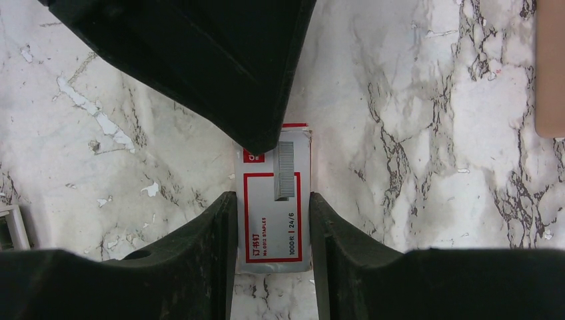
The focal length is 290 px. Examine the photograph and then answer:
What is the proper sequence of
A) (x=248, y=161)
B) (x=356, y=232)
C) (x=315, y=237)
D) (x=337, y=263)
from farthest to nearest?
(x=248, y=161), (x=315, y=237), (x=356, y=232), (x=337, y=263)

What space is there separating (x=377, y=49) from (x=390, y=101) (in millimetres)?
28

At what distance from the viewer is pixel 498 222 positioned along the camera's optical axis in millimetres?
157

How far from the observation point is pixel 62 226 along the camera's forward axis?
0.153m

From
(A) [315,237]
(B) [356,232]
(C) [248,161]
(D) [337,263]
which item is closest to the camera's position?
(D) [337,263]

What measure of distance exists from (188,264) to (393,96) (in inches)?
5.16

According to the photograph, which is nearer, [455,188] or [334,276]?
[334,276]

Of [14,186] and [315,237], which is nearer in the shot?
[315,237]

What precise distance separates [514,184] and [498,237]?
30 mm

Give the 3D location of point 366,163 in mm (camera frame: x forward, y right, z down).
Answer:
(154, 44, 1)

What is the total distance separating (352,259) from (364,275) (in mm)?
20

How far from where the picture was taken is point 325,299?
0.083 m

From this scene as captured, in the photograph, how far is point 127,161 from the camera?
0.152 meters

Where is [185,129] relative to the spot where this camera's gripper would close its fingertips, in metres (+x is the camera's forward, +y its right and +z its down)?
(0.003, -0.047, -0.036)

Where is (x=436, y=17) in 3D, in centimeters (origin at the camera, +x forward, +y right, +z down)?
(15.1, 8.1, -7.6)

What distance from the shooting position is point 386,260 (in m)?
0.064

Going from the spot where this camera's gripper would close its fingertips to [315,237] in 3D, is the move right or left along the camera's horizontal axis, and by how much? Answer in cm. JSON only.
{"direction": "right", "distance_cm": 1.8}

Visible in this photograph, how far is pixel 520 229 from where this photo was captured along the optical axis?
0.157 meters

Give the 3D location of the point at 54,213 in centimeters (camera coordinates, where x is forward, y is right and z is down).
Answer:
(15.3, -12.3, 2.7)

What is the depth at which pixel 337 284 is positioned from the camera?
6.1 centimetres

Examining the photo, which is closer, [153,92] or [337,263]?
[337,263]

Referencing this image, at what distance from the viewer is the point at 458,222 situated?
0.513ft

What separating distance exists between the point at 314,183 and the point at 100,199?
0.114m

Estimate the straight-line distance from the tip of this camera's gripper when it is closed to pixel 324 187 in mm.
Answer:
28

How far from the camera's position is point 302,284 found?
0.156 meters

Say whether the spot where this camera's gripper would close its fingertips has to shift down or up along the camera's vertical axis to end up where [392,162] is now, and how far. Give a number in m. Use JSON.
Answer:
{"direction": "up", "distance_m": 0.019}

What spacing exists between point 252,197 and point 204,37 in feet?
0.248
